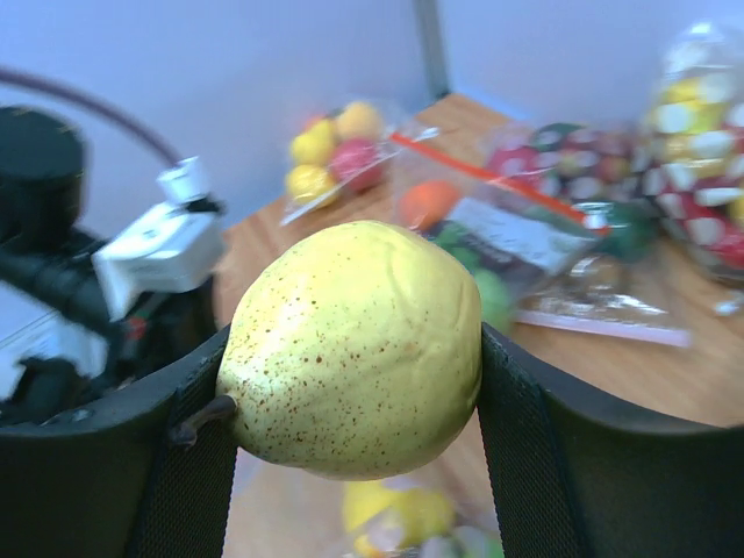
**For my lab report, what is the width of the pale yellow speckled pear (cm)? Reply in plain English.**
The pale yellow speckled pear is approximately 6.6 centimetres in width.

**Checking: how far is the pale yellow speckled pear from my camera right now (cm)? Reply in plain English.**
The pale yellow speckled pear has a depth from the camera of 9.8 centimetres.

